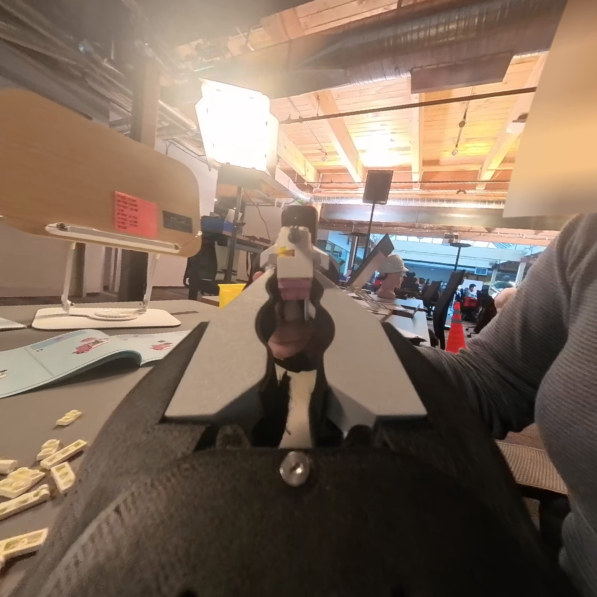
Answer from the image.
**Judge whether the surface at (199, 36) lies more than 100 cm away from the camera.**
yes

**For the surface at (190, 367) and the surface at (68, 395), which is farther from the camera?**
the surface at (68, 395)

**The surface at (484, 429) and the surface at (383, 29): how much farther off is the second one? A rough figure will do.**
183 cm

